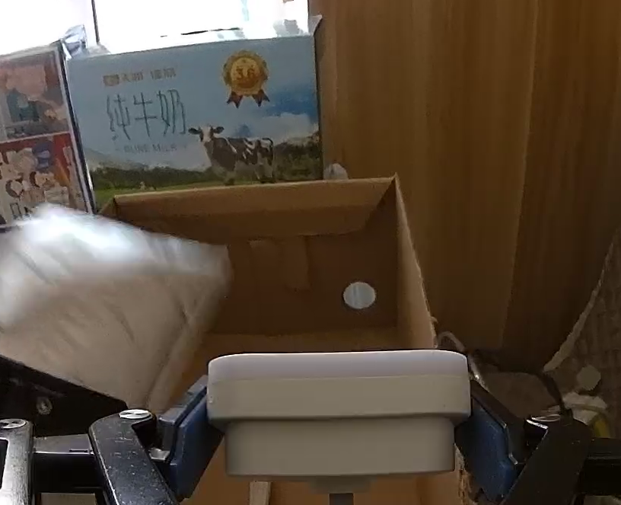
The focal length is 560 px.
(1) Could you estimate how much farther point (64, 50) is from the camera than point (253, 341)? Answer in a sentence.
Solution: My estimate is 9.9 centimetres.
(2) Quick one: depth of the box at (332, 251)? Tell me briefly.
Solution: Depth: 40.7 centimetres.
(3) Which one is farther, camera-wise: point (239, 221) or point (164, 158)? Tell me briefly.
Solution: Point (164, 158), I'd say.
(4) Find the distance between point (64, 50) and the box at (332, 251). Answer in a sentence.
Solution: It comes to 37.7 centimetres.
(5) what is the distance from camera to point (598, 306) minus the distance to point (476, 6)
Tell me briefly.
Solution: 11.8 centimetres.
